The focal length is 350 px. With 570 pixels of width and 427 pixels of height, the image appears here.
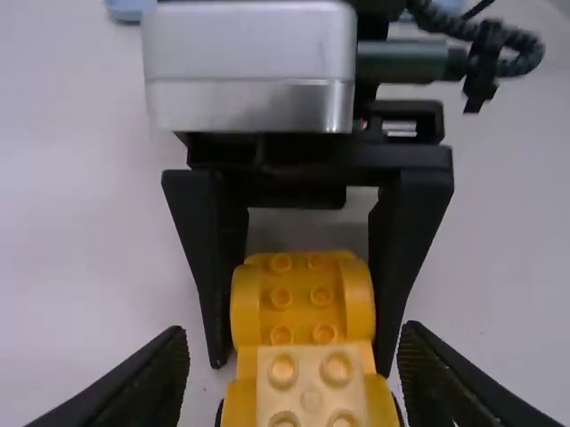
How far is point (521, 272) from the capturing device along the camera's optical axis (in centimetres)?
17.2

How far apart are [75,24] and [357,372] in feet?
1.347

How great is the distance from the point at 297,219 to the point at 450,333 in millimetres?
92

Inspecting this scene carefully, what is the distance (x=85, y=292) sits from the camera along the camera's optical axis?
0.540ft

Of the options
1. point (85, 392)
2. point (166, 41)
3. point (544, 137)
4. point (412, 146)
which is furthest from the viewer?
point (544, 137)

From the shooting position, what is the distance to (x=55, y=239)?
0.602 ft

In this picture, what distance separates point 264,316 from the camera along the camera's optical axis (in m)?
0.127

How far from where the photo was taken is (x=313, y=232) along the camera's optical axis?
7.37 inches

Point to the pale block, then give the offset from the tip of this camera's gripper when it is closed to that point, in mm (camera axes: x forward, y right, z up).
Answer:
(311,395), offset (6, 5, -17)

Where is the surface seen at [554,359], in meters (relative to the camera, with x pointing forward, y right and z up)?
(0.146, 0.111, -0.061)

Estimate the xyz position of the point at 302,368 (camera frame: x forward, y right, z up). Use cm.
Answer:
(10.4, 0.3, -4.6)

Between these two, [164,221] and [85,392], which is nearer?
[85,392]

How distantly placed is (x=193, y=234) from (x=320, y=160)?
52mm

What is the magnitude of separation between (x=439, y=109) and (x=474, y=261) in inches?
3.54

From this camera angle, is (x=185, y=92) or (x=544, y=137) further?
(x=544, y=137)

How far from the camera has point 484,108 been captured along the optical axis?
257mm

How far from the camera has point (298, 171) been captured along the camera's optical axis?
0.388ft

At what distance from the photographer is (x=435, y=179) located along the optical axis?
0.373 feet
